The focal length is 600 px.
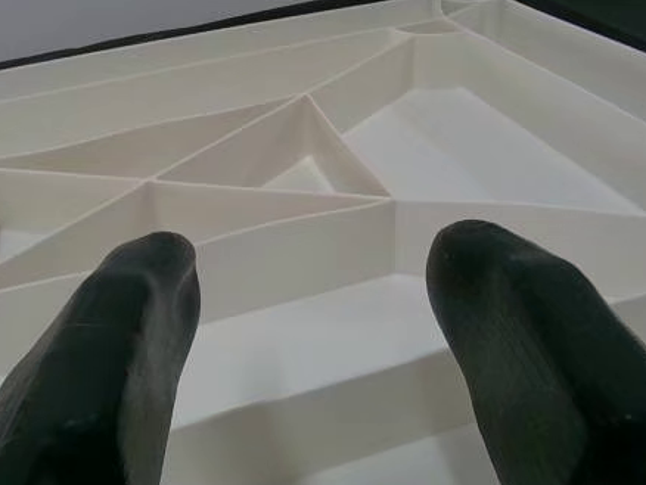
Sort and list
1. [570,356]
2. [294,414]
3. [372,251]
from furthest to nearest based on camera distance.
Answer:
[372,251]
[294,414]
[570,356]

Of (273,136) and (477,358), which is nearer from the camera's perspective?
(477,358)

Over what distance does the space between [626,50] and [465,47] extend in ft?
0.28

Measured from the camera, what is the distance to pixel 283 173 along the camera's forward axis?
30.1 centimetres

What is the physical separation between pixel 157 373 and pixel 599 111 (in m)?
0.25

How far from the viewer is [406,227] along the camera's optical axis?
0.21 meters

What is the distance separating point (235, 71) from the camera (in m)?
0.35

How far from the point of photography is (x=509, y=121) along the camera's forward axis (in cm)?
32.0

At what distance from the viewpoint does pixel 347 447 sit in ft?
0.51

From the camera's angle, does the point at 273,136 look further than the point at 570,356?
Yes

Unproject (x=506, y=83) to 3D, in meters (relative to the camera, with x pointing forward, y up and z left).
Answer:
(0.323, 0.084, -0.096)

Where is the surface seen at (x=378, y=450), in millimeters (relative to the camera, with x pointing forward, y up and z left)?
(159, -54, -14)

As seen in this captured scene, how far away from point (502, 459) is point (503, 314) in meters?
0.02

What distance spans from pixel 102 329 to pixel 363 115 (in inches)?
11.66

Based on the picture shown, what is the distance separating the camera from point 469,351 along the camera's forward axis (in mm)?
91

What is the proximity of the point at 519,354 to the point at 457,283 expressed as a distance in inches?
0.83

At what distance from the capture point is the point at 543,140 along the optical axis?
0.984 ft

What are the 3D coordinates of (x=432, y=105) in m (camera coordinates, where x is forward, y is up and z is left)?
(0.351, 0.079, -0.062)

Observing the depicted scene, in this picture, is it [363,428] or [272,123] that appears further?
[272,123]

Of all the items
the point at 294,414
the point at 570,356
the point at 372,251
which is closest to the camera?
the point at 570,356

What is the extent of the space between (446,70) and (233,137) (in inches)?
6.11

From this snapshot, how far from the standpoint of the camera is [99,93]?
33.5cm

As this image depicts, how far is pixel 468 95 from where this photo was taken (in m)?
0.35
